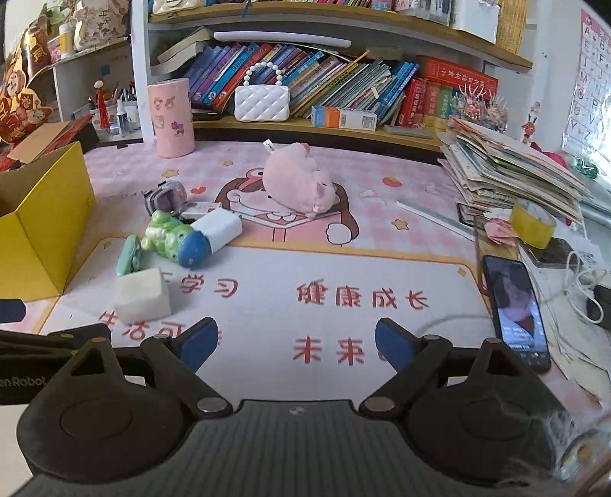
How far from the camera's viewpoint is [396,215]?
402mm

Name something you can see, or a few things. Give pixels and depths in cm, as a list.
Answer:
- pink plush [300,180]: 35.9 cm
- white foam block [143,296]: 23.1 cm
- yellow tape roll [533,224]: 32.7 cm
- phone [516,310]: 24.5 cm
- blue cap [194,250]: 28.2 cm

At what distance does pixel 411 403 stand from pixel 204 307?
23.5 cm

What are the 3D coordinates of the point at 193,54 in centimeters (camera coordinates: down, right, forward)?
(-47.1, -23.8, 52.0)

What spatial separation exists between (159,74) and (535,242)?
86.2 centimetres

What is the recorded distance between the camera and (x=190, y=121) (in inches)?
20.61

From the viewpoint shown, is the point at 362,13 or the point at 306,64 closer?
the point at 362,13

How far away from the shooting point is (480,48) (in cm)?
41.6

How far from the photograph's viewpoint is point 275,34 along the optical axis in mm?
495

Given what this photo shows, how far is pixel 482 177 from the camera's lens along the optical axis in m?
0.39

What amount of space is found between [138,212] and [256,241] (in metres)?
0.20

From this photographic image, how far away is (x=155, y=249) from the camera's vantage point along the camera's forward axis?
295 millimetres

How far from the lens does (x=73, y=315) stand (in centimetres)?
23.5

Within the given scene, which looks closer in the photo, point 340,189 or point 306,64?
point 340,189

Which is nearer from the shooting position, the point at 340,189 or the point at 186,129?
the point at 340,189

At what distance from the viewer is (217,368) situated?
215mm

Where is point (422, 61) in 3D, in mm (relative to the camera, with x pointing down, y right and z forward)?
(-486, 322, 545)

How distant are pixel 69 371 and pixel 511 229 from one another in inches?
19.42
